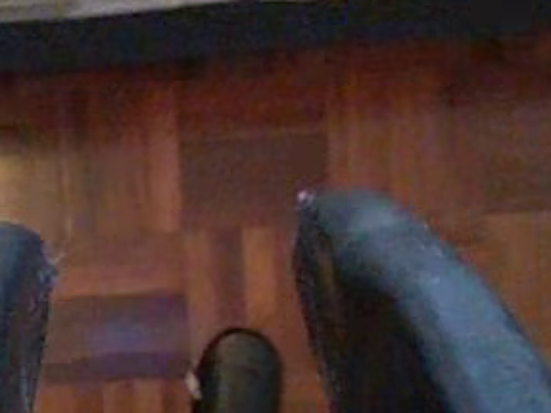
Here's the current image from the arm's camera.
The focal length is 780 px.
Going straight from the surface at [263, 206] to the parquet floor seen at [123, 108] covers 150 mm.
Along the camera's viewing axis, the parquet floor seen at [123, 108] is 681 mm out.
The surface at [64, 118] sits 675 mm from the camera.
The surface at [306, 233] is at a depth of 98 mm.
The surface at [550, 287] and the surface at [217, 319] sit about 291 mm from each other.
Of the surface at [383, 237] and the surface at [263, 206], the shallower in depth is the surface at [383, 237].
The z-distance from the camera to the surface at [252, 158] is 692 mm.
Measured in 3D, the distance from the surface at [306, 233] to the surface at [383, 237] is 19 mm.
